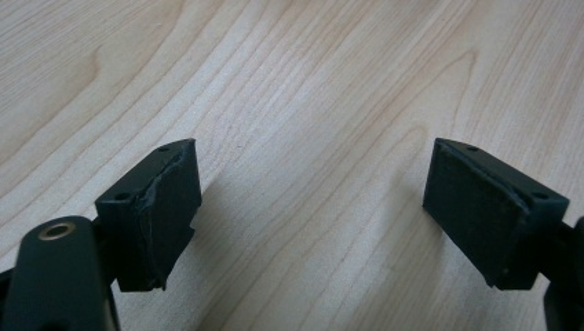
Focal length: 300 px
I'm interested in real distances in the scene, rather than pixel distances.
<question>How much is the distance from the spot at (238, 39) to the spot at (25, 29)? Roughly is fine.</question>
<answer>approximately 10 centimetres</answer>
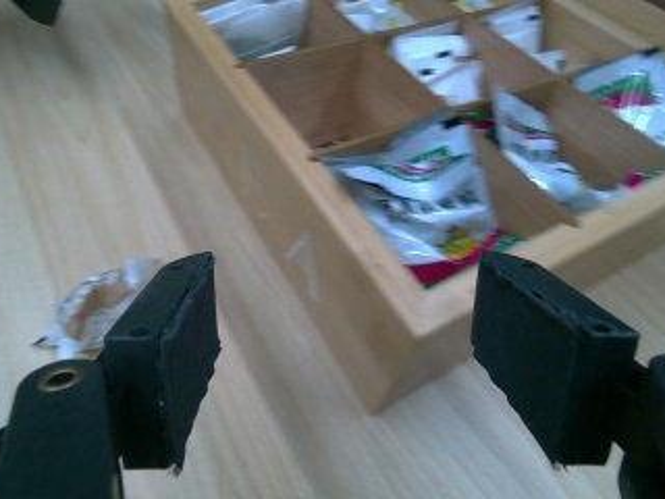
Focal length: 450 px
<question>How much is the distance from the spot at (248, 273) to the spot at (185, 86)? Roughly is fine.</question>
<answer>approximately 12 centimetres</answer>
